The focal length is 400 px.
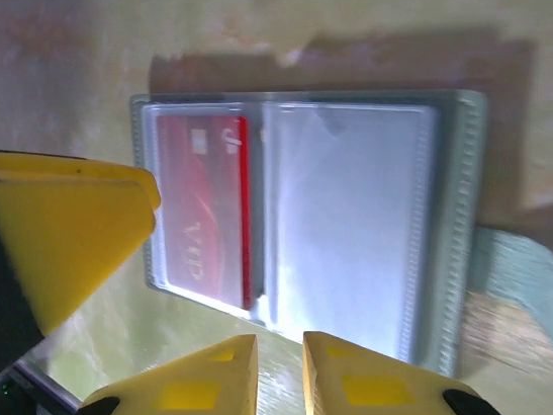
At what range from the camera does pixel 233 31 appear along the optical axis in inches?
6.29

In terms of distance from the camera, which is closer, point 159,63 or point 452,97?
point 452,97

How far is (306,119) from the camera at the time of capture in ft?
0.461

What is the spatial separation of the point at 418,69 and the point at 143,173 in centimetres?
10.2

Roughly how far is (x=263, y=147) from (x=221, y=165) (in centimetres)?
2.3

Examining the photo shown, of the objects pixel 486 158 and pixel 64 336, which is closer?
pixel 486 158

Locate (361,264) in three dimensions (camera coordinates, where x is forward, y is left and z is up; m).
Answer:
(0.141, -0.030, -0.020)

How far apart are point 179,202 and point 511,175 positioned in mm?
135

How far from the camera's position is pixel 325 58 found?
140 millimetres

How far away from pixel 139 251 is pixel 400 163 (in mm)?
165

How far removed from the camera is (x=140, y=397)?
0.211ft

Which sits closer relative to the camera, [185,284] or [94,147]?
[185,284]

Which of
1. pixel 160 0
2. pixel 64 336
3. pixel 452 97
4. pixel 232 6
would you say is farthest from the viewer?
pixel 64 336

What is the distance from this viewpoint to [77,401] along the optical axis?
0.331 m

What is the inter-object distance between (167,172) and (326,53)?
0.092 metres

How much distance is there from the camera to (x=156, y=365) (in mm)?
248

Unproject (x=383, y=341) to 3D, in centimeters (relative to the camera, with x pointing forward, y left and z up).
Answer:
(14.3, -3.9, -4.8)

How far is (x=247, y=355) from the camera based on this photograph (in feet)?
0.258

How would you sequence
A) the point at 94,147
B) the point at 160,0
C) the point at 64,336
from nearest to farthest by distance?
the point at 160,0
the point at 94,147
the point at 64,336

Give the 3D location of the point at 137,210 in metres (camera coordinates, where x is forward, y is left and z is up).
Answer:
(0.103, 0.037, -0.001)

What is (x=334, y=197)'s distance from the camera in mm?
141

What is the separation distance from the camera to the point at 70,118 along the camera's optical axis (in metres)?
0.242

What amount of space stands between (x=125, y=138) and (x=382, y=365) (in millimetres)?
188
